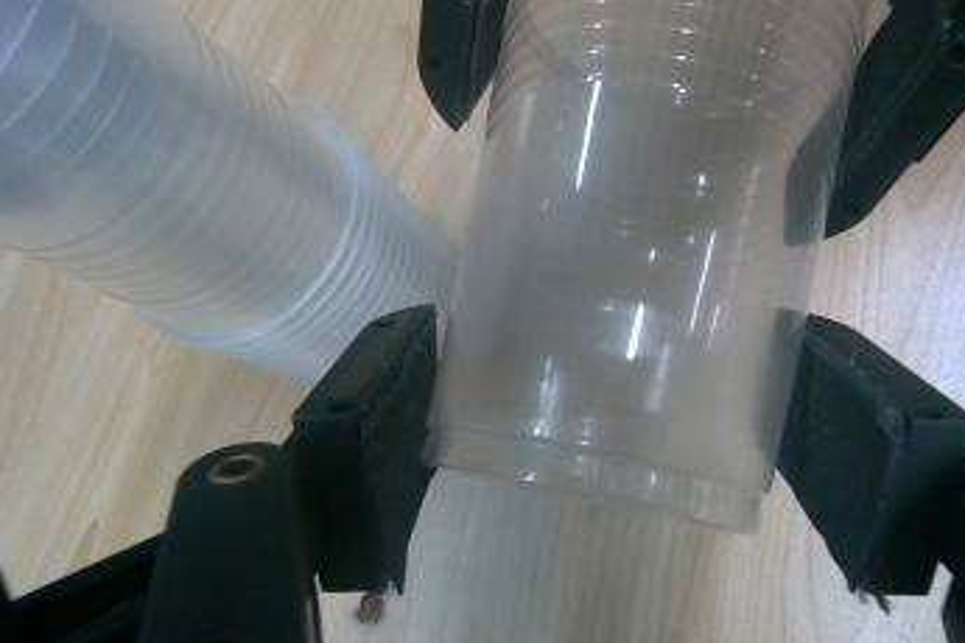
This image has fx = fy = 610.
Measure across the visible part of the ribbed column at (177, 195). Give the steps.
Actual span ≈ 5.4 cm
Opposite edges: (123, 297), (243, 72)
Span in pixels = √((243 − 123)² + (297 − 72)²) = 255 px
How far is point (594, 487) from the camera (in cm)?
7.8
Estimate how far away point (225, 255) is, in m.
0.125
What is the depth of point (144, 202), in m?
0.109
